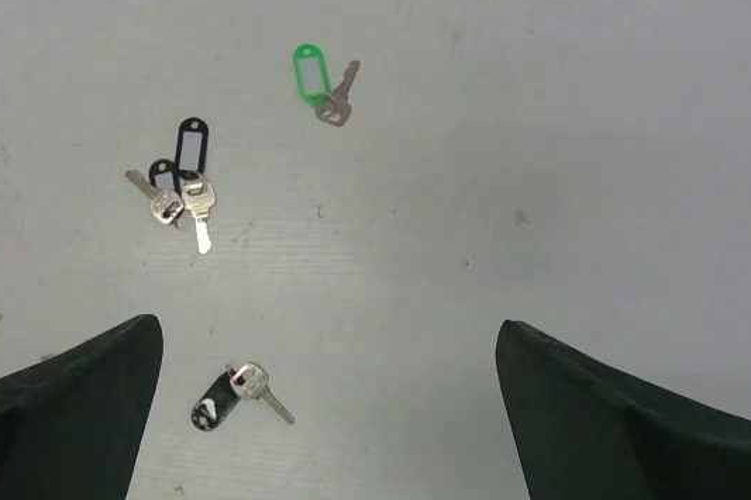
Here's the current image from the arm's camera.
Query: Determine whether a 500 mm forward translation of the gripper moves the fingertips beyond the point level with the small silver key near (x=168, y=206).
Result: yes
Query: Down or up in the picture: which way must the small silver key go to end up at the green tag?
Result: up
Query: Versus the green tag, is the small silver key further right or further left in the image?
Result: left
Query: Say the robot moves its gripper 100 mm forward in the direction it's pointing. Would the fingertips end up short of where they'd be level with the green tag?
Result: yes
